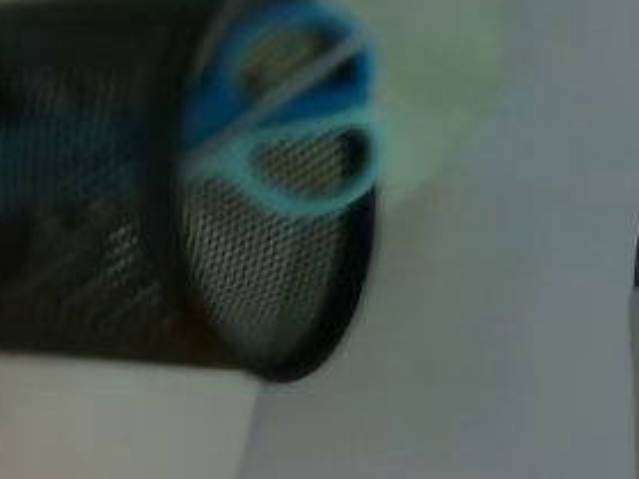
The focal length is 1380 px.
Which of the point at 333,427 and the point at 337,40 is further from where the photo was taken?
the point at 333,427

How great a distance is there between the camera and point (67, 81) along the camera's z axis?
0.26m

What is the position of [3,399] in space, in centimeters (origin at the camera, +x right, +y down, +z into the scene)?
(-8.2, 4.2, 36.1)

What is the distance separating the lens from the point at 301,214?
31.7cm

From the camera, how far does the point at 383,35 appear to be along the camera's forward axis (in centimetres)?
48.7

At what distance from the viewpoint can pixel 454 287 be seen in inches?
18.43

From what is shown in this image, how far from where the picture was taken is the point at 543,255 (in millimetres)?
458

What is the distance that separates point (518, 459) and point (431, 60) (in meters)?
0.14

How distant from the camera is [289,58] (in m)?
0.29

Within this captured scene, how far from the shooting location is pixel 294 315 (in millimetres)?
304

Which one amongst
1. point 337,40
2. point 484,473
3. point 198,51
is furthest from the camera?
point 484,473

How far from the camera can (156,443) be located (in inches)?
16.68

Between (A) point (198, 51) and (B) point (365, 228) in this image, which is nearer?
(A) point (198, 51)

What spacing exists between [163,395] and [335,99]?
0.16 metres

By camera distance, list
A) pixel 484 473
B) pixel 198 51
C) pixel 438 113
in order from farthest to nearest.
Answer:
pixel 438 113, pixel 484 473, pixel 198 51

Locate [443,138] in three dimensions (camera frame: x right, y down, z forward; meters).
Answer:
(0.043, -0.035, 0.481)

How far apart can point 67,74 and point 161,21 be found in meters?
0.02

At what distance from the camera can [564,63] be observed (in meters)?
0.49

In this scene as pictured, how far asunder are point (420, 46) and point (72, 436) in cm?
18.9

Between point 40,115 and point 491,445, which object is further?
point 491,445

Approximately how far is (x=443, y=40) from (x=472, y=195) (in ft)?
0.18

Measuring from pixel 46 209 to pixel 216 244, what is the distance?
0.232 ft

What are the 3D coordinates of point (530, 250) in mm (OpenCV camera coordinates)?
(70, 4, 461)
